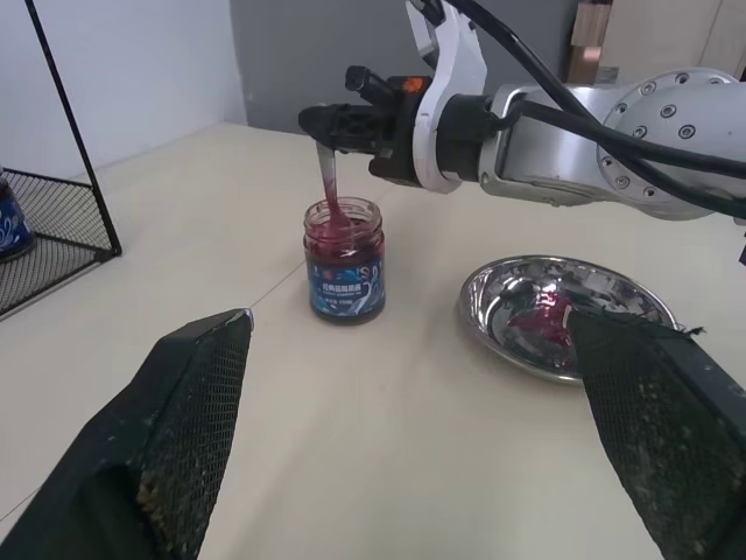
the jam how wide
(Unit: mm)
53
depth from camera for the spoon
(Unit: mm)
332
Measure longest side of the jam. (Unit: mm)
89
